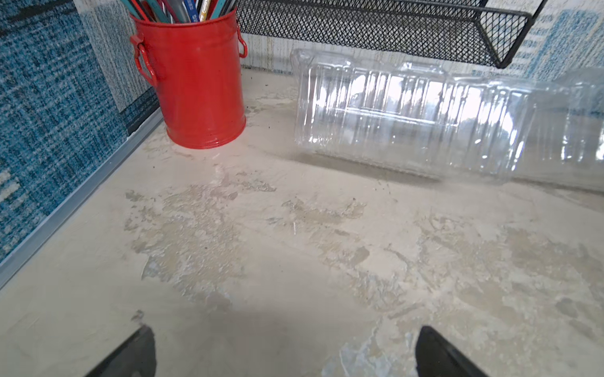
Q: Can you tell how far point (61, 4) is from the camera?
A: 242mm.
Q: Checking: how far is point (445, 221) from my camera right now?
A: 229mm.
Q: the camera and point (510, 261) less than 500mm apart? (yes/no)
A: Yes.
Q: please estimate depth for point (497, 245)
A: 219mm.
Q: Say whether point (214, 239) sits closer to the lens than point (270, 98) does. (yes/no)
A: Yes.
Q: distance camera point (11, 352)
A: 147mm.
